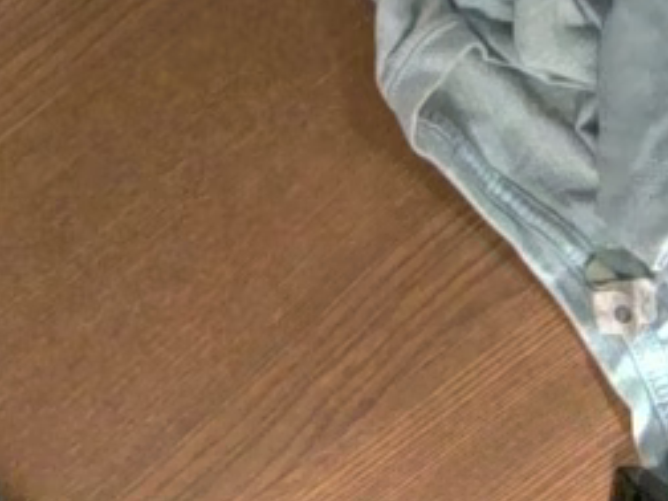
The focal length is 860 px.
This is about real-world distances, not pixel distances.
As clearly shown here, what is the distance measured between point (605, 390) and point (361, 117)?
5.24 inches

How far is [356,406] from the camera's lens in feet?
1.059

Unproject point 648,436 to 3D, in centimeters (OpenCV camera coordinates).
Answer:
(11.1, 6.6, 31.0)

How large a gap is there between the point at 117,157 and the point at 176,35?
0.052 metres

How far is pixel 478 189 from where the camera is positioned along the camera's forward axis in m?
0.307

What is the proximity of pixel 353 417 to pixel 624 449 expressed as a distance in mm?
98

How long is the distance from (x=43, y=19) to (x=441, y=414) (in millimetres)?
214

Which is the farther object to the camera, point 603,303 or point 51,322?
point 51,322

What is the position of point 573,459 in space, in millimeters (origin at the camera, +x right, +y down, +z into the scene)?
(87, 76, 317)

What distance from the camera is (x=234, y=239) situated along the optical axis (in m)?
0.325

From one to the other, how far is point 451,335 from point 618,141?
3.56 inches

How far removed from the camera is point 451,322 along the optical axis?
1.048 ft

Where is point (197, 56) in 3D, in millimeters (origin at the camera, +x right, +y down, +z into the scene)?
(-52, -74, 324)

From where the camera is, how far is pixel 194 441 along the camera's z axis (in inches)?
12.90

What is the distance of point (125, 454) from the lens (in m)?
0.330

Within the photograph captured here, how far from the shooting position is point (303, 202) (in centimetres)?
32.2

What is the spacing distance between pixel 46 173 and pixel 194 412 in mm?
108

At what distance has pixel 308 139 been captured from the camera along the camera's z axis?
0.322 meters

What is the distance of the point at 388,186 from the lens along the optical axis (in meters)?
0.320
